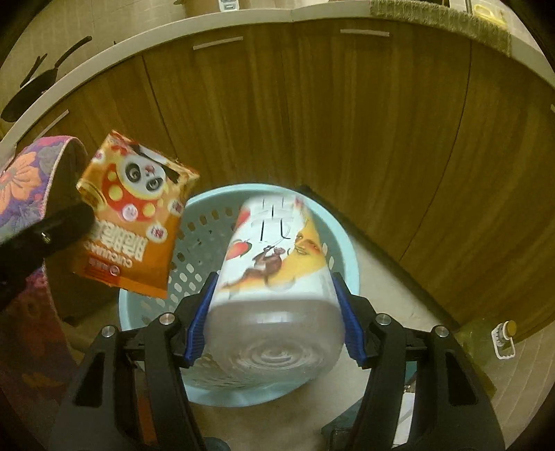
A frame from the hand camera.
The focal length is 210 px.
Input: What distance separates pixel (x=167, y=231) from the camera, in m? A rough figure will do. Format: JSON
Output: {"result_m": 0.14}
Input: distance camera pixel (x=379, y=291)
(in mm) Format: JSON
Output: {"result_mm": 664}
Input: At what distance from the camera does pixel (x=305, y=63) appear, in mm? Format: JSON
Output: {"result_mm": 524}
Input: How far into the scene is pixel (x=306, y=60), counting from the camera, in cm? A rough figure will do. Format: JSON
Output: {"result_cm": 51}
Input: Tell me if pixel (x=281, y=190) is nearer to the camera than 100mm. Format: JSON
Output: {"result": false}
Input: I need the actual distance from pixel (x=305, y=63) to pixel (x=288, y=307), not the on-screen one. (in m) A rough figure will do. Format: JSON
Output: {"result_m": 0.70}
